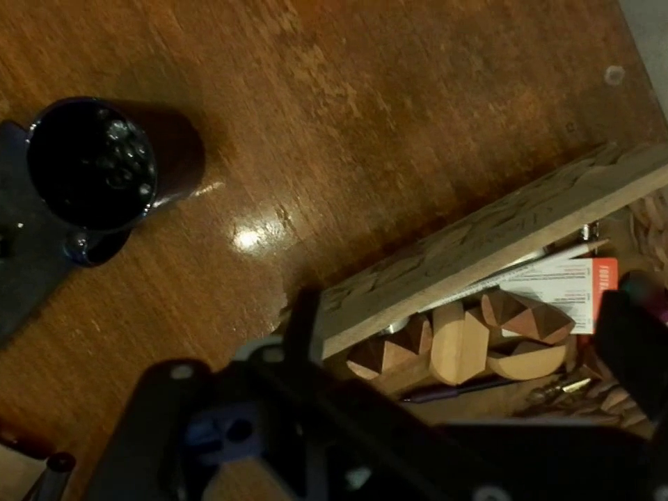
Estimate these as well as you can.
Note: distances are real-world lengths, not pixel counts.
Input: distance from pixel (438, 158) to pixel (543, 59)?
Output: 4.1 inches
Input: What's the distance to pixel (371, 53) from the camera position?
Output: 15.0 inches
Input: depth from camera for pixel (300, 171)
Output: 15.9 inches
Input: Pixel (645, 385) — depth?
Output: 5.0 inches
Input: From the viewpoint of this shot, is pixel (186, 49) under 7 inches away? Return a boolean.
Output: False
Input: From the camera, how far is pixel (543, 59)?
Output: 14.7 inches
